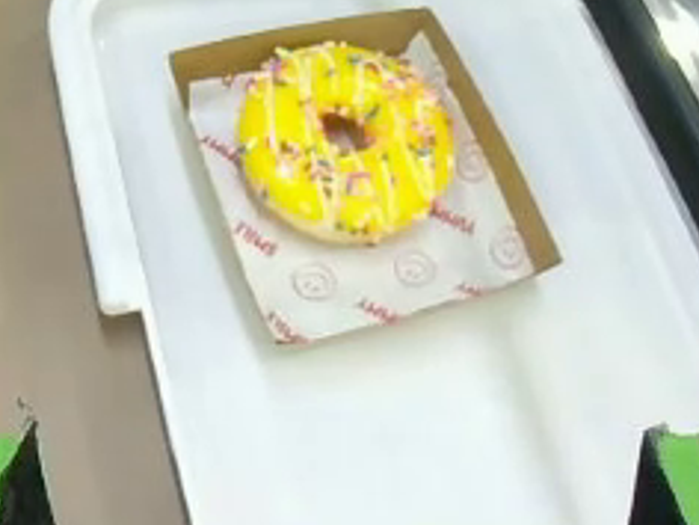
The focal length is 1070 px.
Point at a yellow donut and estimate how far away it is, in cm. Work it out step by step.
Position in the image: (348, 143)
Edge pixels: (238, 142), (451, 142)
Span in the image = 451 - 238 = 213 px
True span ~ 9.2 cm
Distance from the camera = focal length * true span / span in the image = 1070 * 9.2 / 213 = 46.2 cm
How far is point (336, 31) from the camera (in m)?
0.483
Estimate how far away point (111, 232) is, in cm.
41.5
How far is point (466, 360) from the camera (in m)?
0.434
